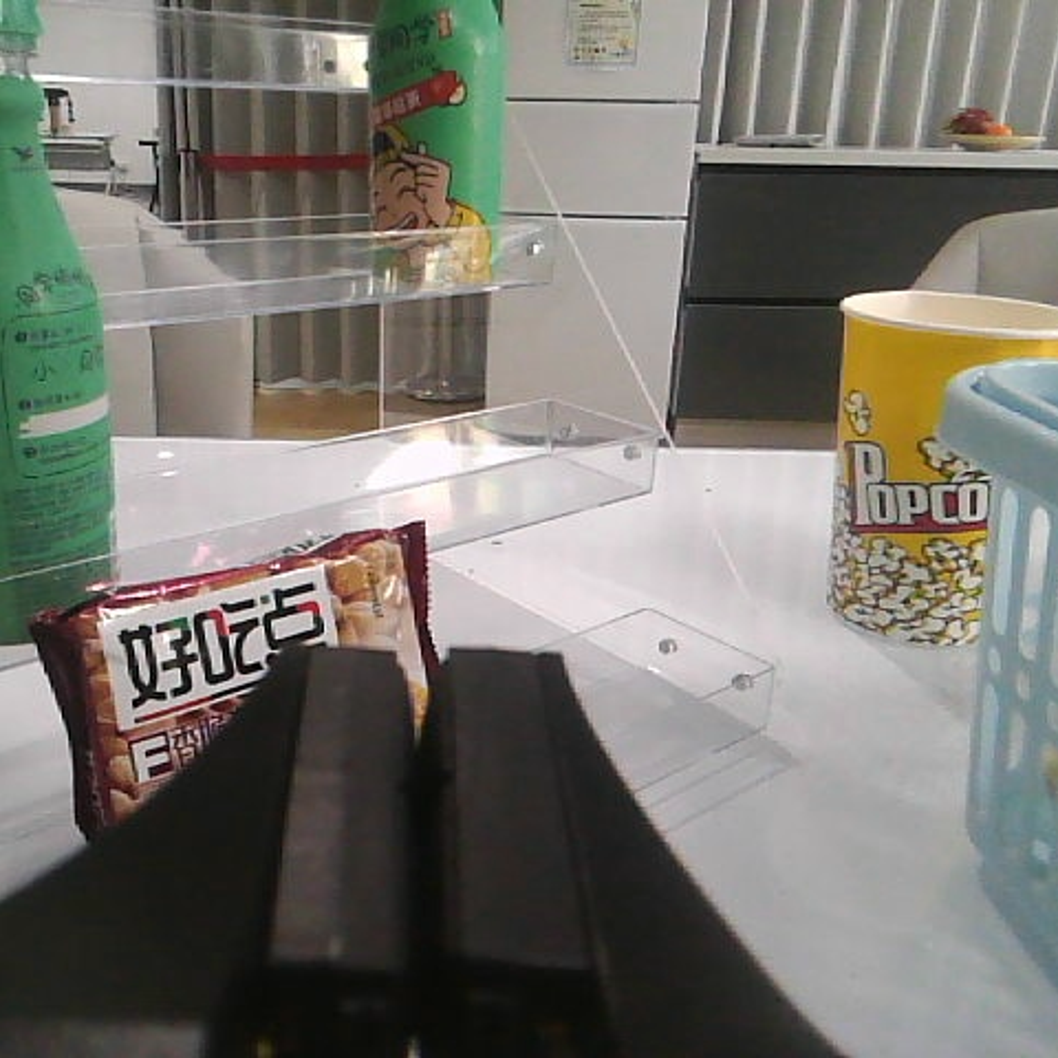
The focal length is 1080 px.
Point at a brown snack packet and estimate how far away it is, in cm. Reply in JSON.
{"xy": [245, 660], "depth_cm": 35.4}
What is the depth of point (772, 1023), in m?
0.065
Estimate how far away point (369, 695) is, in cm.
10.2
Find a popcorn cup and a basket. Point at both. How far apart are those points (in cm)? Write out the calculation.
Popcorn cup: pixel (940, 477), depth ≈ 55.5 cm
Basket: pixel (1048, 660), depth ≈ 35.3 cm
Offset in the image plane ≈ 8.6 cm
Depth offset = 55.5 - 35.3 = 20.2 cm
Total distance = √(offset in the image plane² + depth offset²) = √(8.6² + 20.2²) = 22.0 cm
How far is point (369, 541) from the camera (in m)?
0.391
